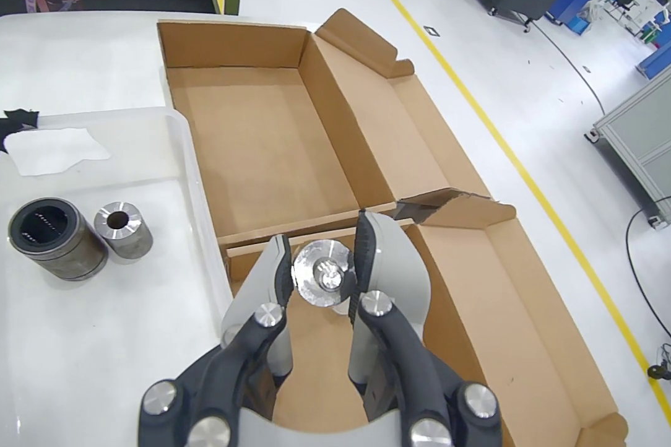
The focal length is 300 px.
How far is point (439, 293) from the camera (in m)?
0.326
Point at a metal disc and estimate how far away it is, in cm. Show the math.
Pixel: (320, 270)
Edge pixels: (319, 306), (322, 239)
Span in pixels = sqrt((322 - 319)**2 + (306 - 239)**2) = 67 px
Real span ~ 2.7 cm
Distance = focal length * real span / span in pixels = 300 * 2.7 / 67 = 12.1 cm
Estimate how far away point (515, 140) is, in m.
1.827
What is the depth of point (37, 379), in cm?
23.7
